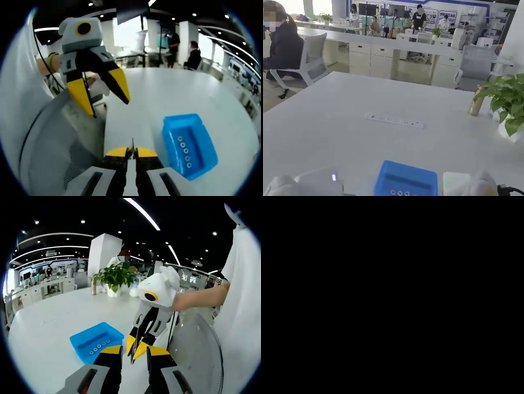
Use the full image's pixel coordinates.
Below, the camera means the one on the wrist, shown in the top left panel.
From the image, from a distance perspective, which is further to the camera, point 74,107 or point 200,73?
point 200,73

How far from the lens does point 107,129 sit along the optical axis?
24.7cm

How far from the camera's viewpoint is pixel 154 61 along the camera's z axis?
2.413 m

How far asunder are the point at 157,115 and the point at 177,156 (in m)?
0.168

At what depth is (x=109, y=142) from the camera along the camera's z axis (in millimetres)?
215

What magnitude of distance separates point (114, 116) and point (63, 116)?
168 mm

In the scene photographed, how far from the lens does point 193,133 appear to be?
21.0 cm

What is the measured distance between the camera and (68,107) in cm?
19.0

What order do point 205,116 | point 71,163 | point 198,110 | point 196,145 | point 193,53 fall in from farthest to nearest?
point 193,53
point 198,110
point 205,116
point 196,145
point 71,163

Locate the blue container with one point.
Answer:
(206,140)

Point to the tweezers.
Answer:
(133, 142)

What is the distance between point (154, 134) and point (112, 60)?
213 mm

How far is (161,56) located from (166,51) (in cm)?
22.0

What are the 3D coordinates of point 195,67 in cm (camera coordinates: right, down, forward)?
(122.0, -70.7, 123.1)

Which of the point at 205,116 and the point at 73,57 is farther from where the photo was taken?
the point at 205,116

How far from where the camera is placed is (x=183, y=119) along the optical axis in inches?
8.63

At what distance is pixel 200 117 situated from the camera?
26.3 cm

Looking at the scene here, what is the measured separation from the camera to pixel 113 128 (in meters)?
0.253

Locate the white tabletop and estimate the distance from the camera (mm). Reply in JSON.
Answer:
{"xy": [163, 90], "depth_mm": 410}

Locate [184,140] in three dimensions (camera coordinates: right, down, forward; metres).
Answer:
(0.152, 0.104, 0.201)
